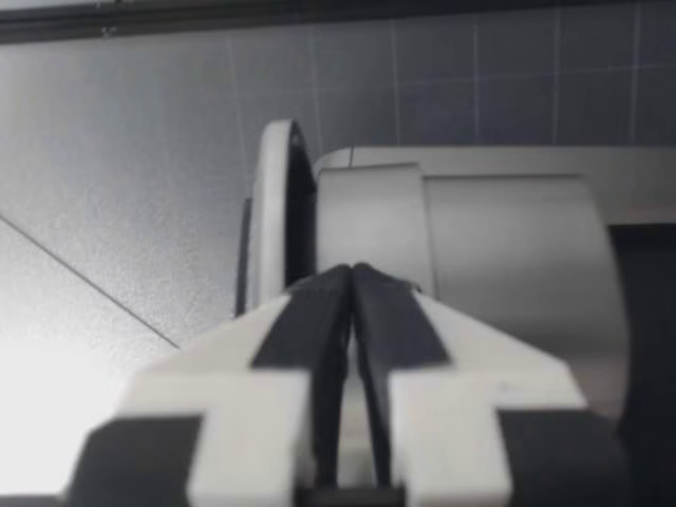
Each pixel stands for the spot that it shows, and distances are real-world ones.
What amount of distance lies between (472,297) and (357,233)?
0.035 m

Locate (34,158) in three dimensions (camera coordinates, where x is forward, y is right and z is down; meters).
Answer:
(0.416, -0.201, -0.056)

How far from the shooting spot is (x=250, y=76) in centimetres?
40.1

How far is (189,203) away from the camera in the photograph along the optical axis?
426 mm

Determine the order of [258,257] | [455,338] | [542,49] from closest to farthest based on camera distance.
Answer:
[455,338], [258,257], [542,49]

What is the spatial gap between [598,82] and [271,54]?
7.66 inches

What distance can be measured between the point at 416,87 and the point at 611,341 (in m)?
0.260

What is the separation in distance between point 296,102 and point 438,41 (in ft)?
0.300

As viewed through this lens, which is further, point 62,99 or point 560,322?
point 62,99

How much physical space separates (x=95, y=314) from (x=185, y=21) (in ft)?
0.656

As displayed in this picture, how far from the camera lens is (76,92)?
0.402m

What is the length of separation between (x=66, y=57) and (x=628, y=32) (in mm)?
328

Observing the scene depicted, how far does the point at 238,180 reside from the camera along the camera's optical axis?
0.422 m

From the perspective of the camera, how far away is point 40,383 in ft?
1.533

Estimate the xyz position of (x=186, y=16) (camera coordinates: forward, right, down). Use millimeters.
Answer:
(390, -100, -135)

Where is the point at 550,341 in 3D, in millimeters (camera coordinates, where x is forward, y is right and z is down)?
(175, 50, 24)

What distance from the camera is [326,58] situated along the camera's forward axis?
398 mm

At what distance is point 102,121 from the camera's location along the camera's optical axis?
40.9cm

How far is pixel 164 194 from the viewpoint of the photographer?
1.391 feet

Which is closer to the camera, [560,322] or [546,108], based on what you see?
[560,322]

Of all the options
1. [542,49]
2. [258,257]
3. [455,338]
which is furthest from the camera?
[542,49]

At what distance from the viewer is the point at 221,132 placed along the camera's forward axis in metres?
0.412

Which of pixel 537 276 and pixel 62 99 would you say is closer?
pixel 537 276
